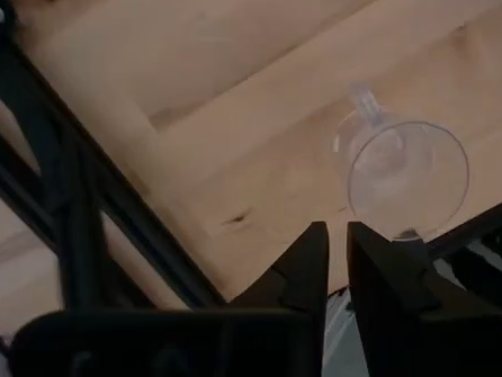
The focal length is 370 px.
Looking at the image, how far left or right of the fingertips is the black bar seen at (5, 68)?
211 millimetres left
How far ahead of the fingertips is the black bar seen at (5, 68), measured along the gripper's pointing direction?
155 millimetres
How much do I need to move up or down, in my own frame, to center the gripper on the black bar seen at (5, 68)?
42 millimetres up
